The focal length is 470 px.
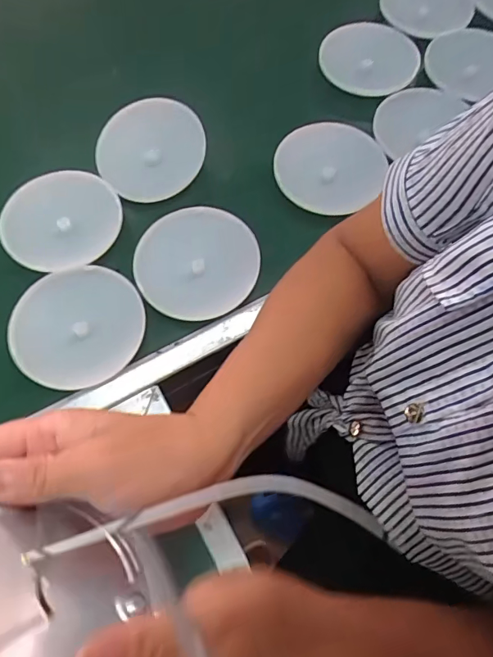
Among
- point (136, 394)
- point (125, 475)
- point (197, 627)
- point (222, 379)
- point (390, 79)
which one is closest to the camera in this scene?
point (197, 627)

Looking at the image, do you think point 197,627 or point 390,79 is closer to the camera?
point 197,627

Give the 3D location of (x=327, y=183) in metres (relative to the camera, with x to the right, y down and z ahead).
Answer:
(0.085, -0.150, 0.491)

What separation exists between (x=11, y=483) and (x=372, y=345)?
29.3 cm

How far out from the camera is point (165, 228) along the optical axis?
1.453ft

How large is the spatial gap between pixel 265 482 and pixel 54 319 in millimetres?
266

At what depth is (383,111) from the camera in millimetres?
506

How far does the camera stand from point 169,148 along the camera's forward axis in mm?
490

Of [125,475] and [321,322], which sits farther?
[321,322]

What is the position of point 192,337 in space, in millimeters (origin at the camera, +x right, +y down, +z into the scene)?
(-48, 8, 416)

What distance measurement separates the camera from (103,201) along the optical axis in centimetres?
45.9

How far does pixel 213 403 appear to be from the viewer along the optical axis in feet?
0.83

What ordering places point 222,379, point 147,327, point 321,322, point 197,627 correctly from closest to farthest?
point 197,627, point 222,379, point 321,322, point 147,327

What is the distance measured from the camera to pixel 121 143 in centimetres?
48.6

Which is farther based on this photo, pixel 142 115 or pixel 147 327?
pixel 142 115

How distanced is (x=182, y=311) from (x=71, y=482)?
0.742 feet

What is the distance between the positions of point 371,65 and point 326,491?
0.50 meters

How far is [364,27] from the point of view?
0.55 m

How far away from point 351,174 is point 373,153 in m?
0.03

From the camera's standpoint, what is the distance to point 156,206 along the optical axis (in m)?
0.48

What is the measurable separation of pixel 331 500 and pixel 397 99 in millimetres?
448

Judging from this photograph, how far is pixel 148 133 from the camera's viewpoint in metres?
0.49

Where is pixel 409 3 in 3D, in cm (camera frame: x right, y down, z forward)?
(20.1, -40.0, 58.3)
